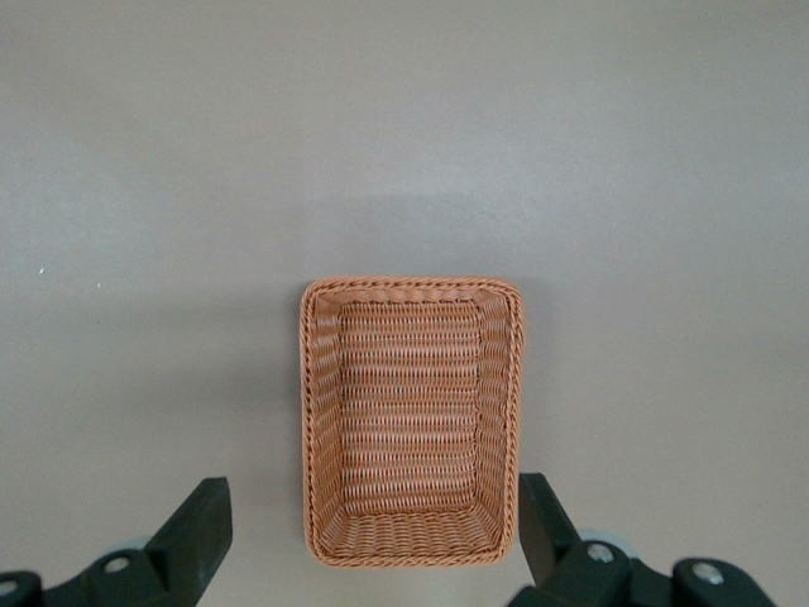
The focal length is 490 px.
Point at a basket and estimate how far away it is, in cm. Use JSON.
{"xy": [411, 361], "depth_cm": 59.1}
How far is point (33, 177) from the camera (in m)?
0.56
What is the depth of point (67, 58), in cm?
54.0
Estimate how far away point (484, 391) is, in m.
0.59
